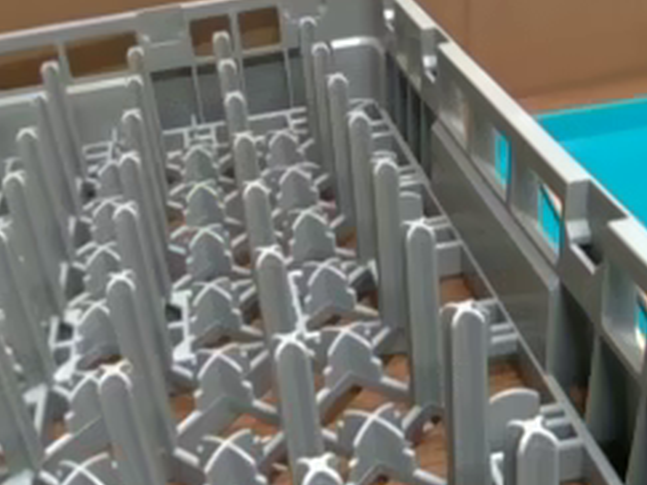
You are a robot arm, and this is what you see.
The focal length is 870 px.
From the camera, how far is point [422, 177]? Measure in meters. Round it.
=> Estimated at 0.48m.
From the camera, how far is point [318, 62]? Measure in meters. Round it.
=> Estimated at 0.54m.
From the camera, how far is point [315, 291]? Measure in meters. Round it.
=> Estimated at 0.40m.
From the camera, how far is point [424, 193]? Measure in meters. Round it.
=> Estimated at 0.47m.
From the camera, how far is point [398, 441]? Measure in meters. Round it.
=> Estimated at 0.31m.
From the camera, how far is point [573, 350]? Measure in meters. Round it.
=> Estimated at 0.32m.
